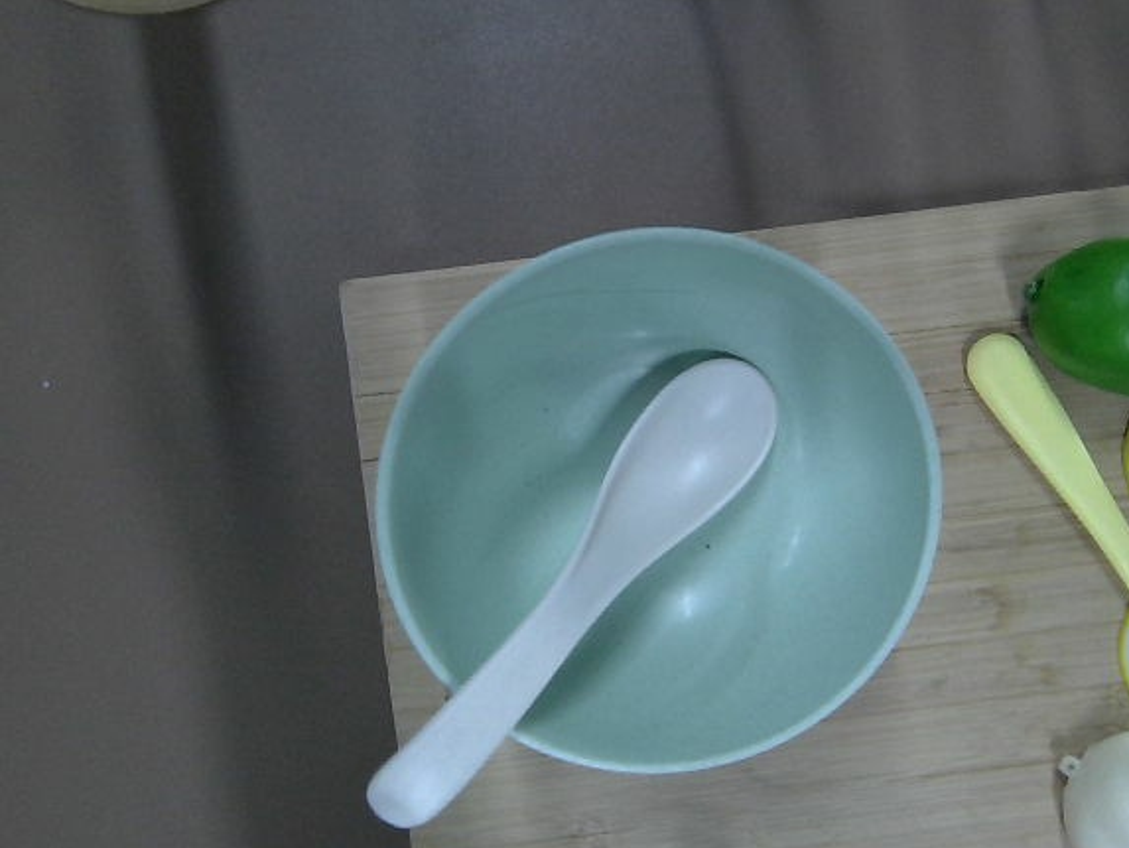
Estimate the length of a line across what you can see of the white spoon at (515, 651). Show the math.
Real size: about 14.8 cm
Opposite edges: (376, 811), (759, 373)
Size in the image = sqrt((759 - 376)^2 + (811 - 373)^2) = 582 px
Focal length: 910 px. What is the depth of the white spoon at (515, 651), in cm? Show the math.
Depth = focal length * real size / size in the image = 910 * 14.8 / 582 = 23.1 cm
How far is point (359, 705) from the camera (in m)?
0.334
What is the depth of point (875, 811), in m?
0.328
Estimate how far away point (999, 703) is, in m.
0.328
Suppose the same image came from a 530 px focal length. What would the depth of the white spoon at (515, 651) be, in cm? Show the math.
Depth = focal length * real size / size in the image = 530 * 14.8 / 582 = 13.5 cm
